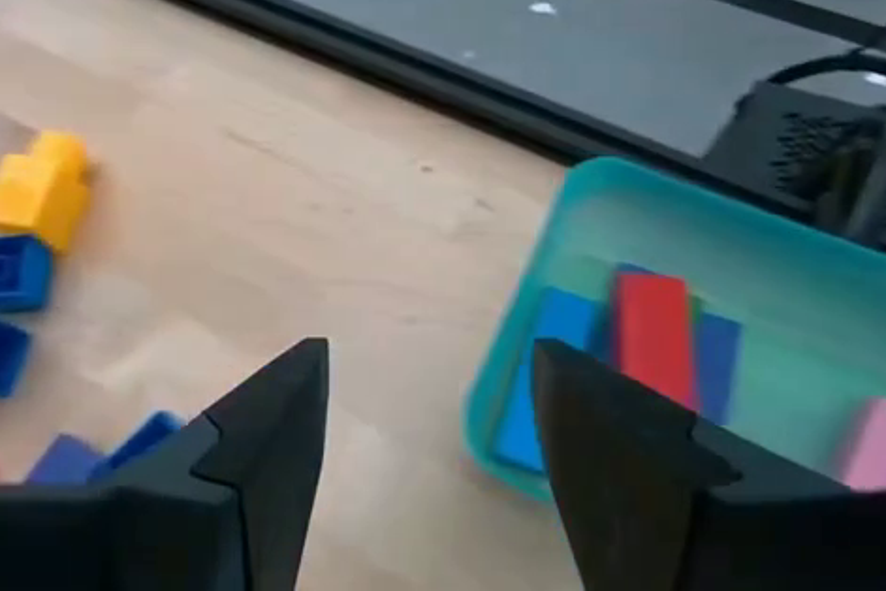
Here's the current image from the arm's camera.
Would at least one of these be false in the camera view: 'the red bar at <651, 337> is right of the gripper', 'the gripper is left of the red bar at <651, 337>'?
No

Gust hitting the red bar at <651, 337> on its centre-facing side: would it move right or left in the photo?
Right

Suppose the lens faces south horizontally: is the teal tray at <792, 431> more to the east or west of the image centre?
West

